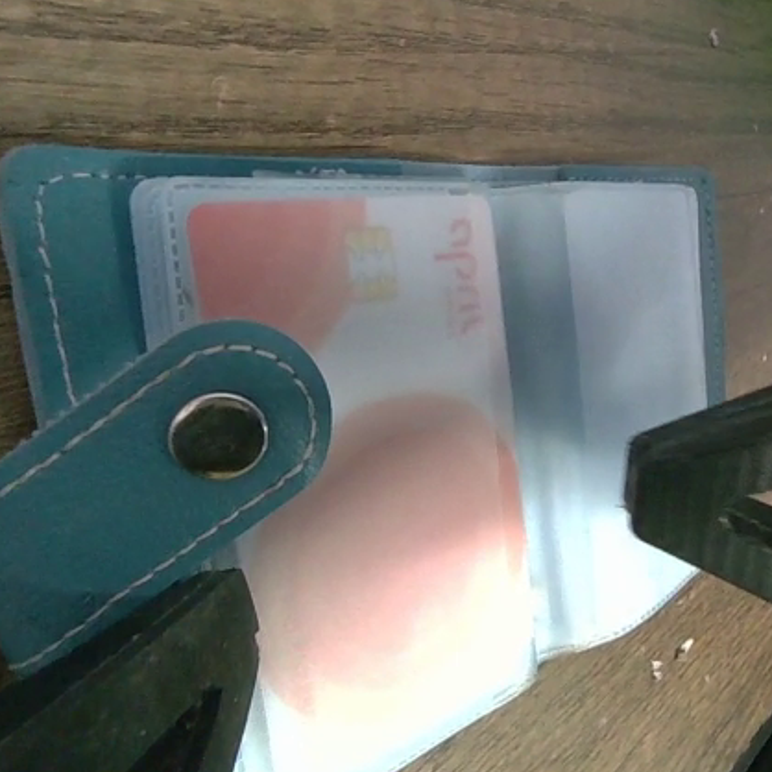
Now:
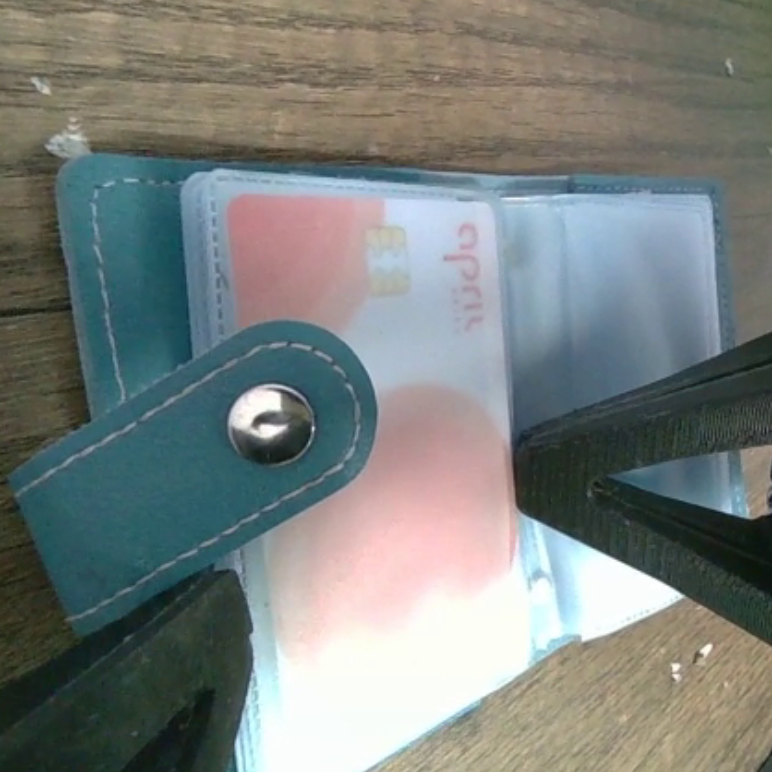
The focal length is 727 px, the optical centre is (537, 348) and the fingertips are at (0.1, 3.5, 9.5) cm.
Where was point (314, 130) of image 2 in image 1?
[264, 98]
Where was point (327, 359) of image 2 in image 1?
[272, 357]
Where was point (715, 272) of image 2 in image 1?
[705, 259]
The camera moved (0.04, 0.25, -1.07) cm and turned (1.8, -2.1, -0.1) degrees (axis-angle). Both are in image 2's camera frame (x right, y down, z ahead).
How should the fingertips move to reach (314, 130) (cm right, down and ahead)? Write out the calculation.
Match in image 1: (264, 98)
Lens distortion: small
Without the rotation = (264, 98) rotated by (-1.8, 2.1, 0.1) degrees = (297, 126)
Disparity in x = 297 − 314 = -17 px
Pixels from centre = 297 − 537 = -240 px
Depth = (focal length × move right − pixels from centre × move ahead) / disparity = (727 × 0.04 − (-240) × (-1.07)) / (-17) = (29.08 − 256.8) / (-17) = -227.72 / (-17) = 13.4 cm
Right of the camera = (x − centre x) × depth / focal length = (314 − 537) × 13.4 / 727 = -4.1 cm
Down from the camera = (y − centre y) × depth / focal length = (130 − 348) × 13.4 / 727 = -4.0 cm
Offset = (right, down, depth) − fingertips = (-4.1, -4.0, 13.4) − (0.1, 3.5, 9.5) = (-4.2, -7.5, 3.9) cm
Between the fingers? no
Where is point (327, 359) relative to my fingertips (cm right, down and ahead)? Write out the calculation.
Match in image 1: (272, 357)
Lens distortion: small
Without the rotation = (272, 357) rotated by (-1.8, 2.1, 0.1) degrees = (302, 379)
Disparity in x = 302 − 327 = -25 px
Pixels from centre = 302 − 537 = -235 px
Depth = (focal length × move right − pixels from centre × move ahead) / disparity = (727 × 0.04 − (-235) × (-1.07)) / (-25) = (29.08 − 251.45) / (-25) = -222.37 / (-25) = 8.9 cm
Right of the camera = (x − centre x) × depth / focal length = (327 − 537) × 8.9 / 727 = -2.6 cm
Down from the camera = (y − centre y) × depth / focal length = (359 − 348) × 8.9 / 727 = 0.1 cm
Offset = (right, down, depth) − fingertips = (-2.6, 0.1, 8.9) − (0.1, 3.5, 9.5) = (-2.7, -3.4, -0.6) cm
Between the fingers? no
